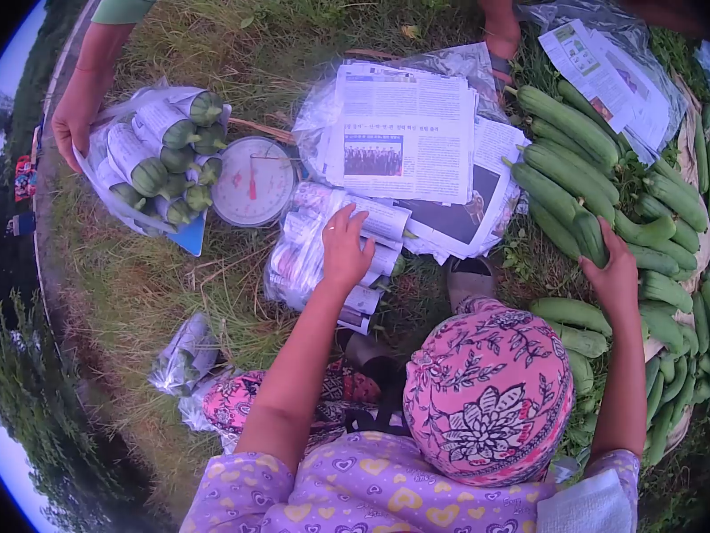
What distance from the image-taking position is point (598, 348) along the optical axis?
392 millimetres

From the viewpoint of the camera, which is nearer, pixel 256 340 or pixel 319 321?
pixel 319 321

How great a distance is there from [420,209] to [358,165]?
0.529 feet

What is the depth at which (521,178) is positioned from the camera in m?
0.41

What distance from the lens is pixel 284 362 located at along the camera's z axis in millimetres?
345

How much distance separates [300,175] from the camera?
0.62 meters

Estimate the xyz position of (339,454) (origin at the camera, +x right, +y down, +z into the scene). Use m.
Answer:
(-0.018, 0.189, 0.227)

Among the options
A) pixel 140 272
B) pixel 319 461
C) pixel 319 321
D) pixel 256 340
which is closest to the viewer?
pixel 319 461

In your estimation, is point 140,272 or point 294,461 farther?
point 140,272

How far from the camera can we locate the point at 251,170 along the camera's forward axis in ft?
1.85

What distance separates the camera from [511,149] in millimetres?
435

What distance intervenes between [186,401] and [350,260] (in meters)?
0.79

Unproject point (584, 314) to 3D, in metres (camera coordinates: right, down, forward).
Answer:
(0.502, 0.105, 0.434)

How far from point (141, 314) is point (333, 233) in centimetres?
92.2

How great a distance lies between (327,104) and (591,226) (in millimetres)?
534

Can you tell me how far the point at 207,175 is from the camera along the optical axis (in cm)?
36.9

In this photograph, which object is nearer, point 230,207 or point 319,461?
point 319,461

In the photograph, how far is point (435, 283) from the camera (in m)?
0.58

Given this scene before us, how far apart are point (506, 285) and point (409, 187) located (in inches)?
11.99

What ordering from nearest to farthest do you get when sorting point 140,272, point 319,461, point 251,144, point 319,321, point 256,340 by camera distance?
point 319,461 < point 319,321 < point 251,144 < point 256,340 < point 140,272

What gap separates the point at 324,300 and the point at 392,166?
312 mm

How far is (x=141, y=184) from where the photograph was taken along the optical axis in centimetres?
29.0

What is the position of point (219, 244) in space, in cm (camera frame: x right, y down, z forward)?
(-37.1, -6.2, 68.2)
